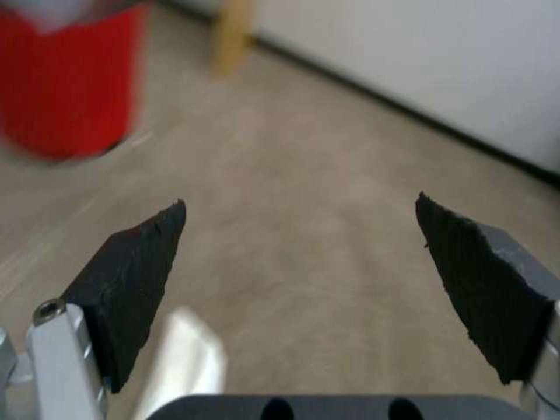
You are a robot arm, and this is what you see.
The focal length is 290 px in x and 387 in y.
In this photo, of the spot at (308, 382) and the spot at (154, 60), the one closer to the camera is the spot at (308, 382).
Taking the spot at (350, 350) as the reference, the spot at (211, 147) is farther away by 0.25 metres.
The camera is separated from the spot at (48, 227) by 0.50 metres.
Between the spot at (263, 119) and the spot at (407, 160), the one lying at greater depth is the spot at (407, 160).
